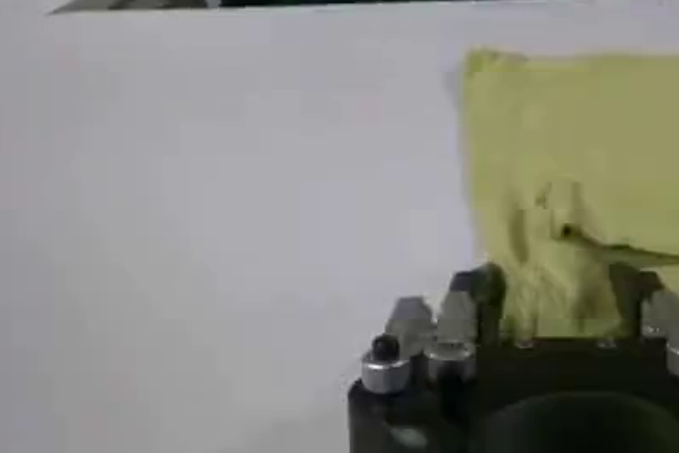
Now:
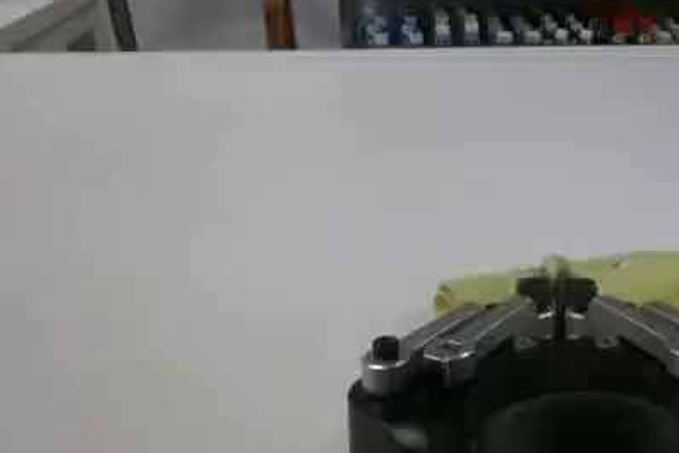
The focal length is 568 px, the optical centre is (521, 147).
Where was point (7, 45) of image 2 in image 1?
[108, 3]
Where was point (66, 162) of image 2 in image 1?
[127, 118]
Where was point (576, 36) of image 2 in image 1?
out of view
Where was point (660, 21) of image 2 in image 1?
out of view
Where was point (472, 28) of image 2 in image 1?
out of view
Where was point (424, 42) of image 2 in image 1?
out of view
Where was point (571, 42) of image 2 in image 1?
out of view
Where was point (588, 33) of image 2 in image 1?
out of view
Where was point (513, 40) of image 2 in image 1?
out of view
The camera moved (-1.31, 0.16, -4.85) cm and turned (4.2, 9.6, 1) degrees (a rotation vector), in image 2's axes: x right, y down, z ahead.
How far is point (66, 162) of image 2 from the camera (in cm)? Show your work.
Match in image 1: (127, 118)
Lens distortion: small
Without the rotation = (127, 118) rotated by (-4.2, -9.6, -1) degrees = (-34, 167)
Shift in x = -34 - 66 = -100 px
Pixels from centre = -34 - 521 = -555 px
Depth = (focal length * move right - pixels from centre * move ahead) / shift = (568 * (-1.31) - (-555) * (-4.85)) / (-100) = (-744.08 - 2691.75) / (-100) = -3435.83 / (-100) = 34.4 cm
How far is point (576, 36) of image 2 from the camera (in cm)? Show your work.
Match in image 1: out of view, so can't triangulate
Depth ≈ 142.6 cm
